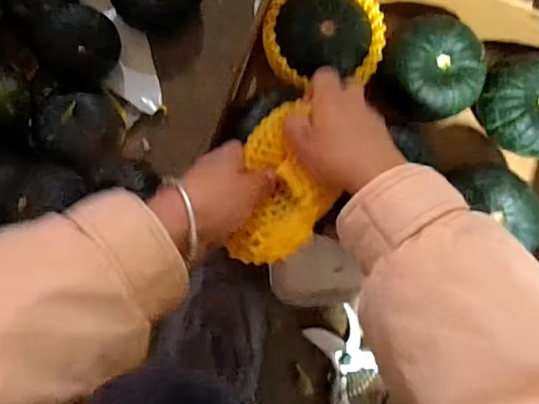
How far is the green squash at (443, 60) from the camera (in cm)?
45.8
